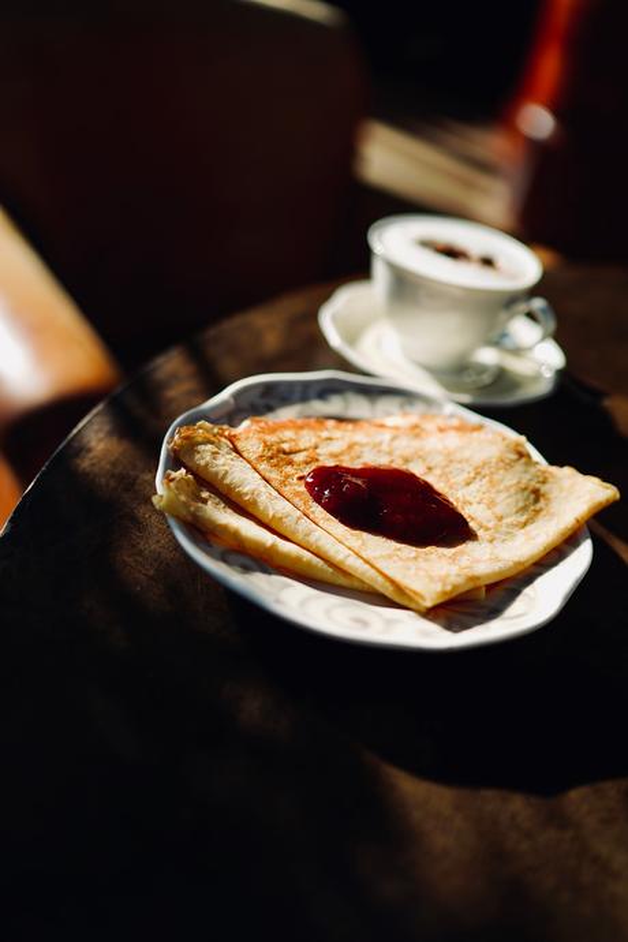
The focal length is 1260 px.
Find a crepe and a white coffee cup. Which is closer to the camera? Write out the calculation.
Crepe: pixel (455, 470), depth: about 63.0 cm
White coffee cup: pixel (453, 290), depth: about 73.2 cm
Compare the depths: 63.0 < 73.2
Closer: crepe
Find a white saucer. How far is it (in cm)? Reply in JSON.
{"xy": [389, 361], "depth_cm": 77.0}
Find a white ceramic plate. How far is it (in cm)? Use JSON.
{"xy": [350, 605], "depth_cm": 54.8}
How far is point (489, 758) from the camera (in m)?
0.525
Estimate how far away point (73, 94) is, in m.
1.043
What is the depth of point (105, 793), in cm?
49.5
